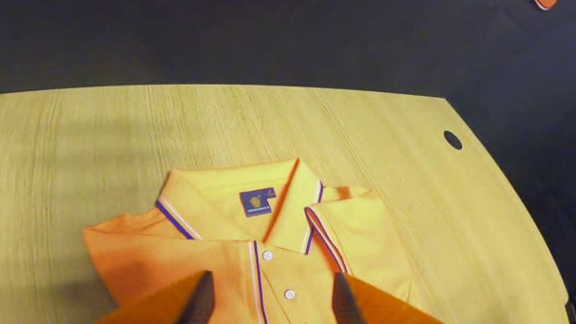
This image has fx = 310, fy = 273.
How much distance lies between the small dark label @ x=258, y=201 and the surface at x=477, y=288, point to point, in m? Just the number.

0.340

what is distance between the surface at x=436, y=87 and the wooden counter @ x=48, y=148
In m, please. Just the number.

0.698

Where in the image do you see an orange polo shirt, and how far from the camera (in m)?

x=277, y=281, 0.268 m

